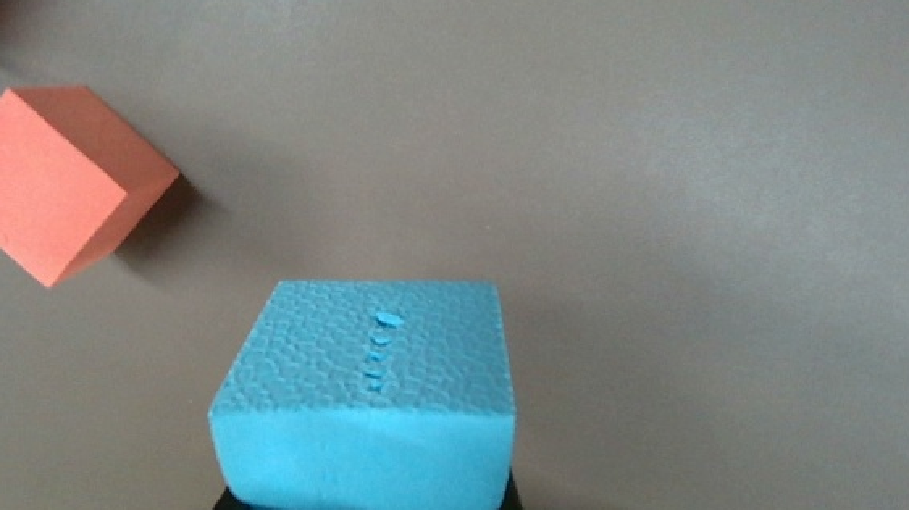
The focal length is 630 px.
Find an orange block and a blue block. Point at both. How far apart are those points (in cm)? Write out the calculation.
Orange block: at (54, 176), depth ≈ 25.9 cm
Blue block: at (364, 410), depth ≈ 11.5 cm
Gap in the image plane ≈ 15.6 cm
Depth gap = 25.9 - 11.5 = 14.4 cm
Distance = sqrt(gap in the image plane^2 + depth gap^2) = sqrt(15.6^2 + 14.4^2) = 21.2 cm
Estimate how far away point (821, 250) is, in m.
0.321
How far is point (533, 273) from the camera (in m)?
0.328
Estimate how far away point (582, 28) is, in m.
0.293
